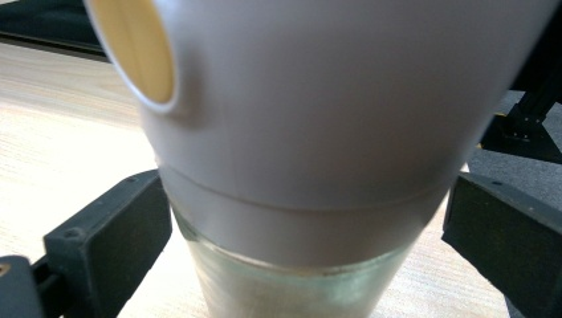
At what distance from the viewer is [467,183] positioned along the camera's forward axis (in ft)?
0.264

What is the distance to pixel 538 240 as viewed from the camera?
0.211 ft

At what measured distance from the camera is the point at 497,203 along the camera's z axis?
0.238 ft

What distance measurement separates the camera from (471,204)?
8.0 cm

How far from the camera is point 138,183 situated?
0.078 metres

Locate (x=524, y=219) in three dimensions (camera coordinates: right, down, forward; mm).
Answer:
(57, 14, 67)

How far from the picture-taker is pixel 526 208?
0.225 feet

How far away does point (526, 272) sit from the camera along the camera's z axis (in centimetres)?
6.8

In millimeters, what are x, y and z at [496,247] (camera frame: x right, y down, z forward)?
(56, 23, 75)

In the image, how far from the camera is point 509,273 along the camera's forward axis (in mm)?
72

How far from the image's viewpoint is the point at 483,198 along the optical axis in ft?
0.250
